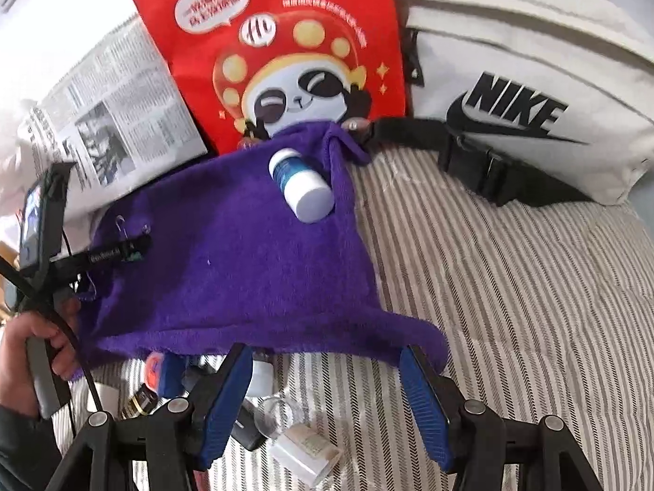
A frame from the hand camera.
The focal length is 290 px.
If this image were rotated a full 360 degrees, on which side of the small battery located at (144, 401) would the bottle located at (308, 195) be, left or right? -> Right
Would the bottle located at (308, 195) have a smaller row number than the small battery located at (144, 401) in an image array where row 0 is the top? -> Yes
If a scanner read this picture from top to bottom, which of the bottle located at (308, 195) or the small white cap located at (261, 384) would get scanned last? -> The small white cap
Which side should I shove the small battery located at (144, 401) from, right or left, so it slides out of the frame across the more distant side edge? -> Left
